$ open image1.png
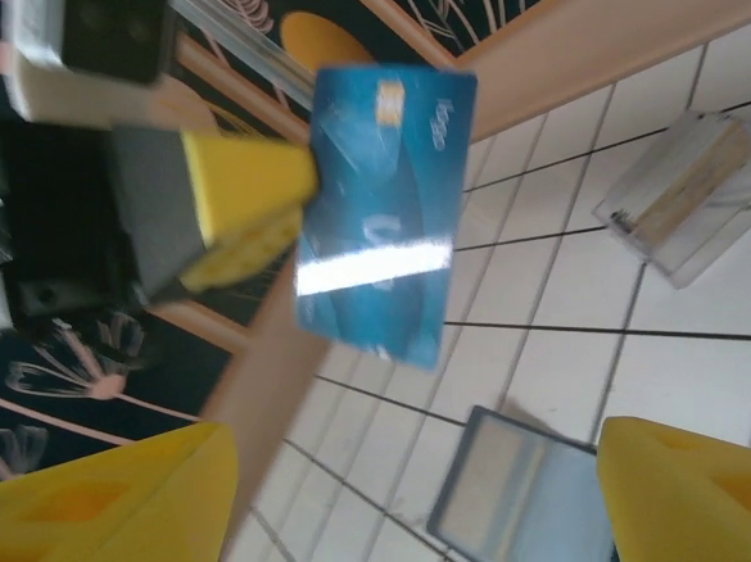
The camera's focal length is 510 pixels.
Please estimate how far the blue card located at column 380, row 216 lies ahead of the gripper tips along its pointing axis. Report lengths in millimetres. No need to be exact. Looks like 74 mm.
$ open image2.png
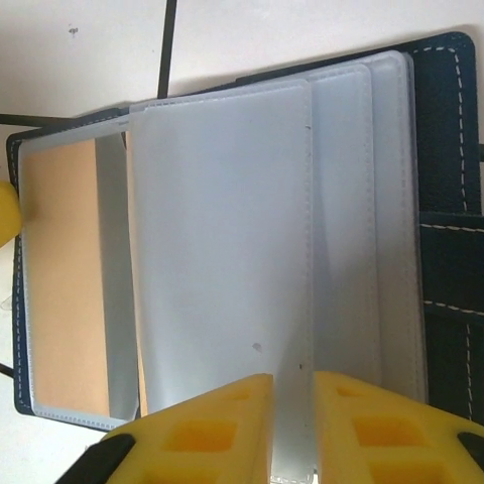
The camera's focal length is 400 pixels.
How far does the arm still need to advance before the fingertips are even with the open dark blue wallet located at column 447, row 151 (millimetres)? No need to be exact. Estimated 19 mm.
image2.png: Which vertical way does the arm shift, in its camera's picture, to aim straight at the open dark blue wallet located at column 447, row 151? Up, as the camera sees it.
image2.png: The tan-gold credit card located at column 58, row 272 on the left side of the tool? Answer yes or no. yes
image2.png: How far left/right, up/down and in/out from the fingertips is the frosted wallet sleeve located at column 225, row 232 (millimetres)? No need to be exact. Approximately 17 mm to the left, 31 mm up and 22 mm forward.
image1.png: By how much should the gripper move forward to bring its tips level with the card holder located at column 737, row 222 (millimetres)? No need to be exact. 255 mm ahead.
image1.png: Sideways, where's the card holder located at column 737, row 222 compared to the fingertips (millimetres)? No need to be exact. Roughly 226 mm to the right for the card holder located at column 737, row 222.
